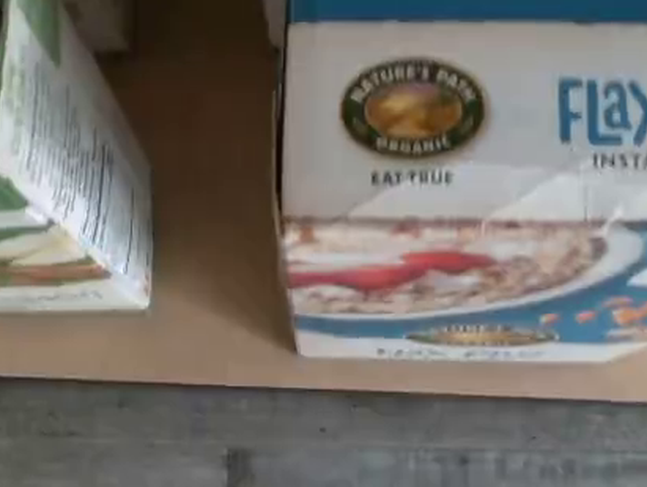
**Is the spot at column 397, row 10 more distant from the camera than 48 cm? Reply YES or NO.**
NO.

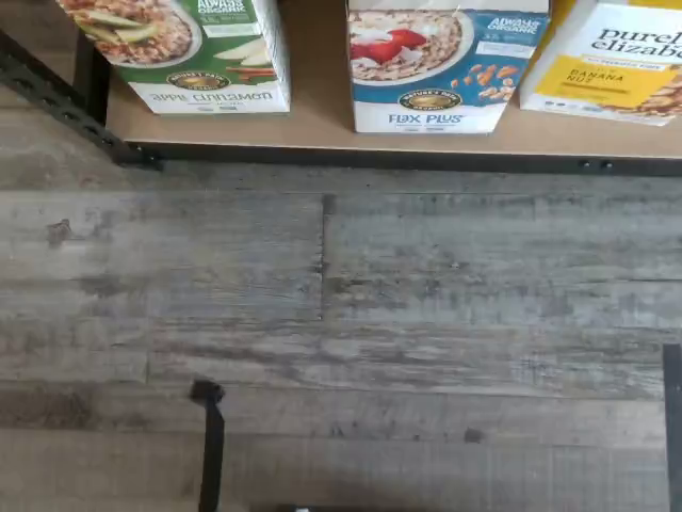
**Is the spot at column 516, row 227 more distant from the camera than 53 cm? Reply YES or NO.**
YES.

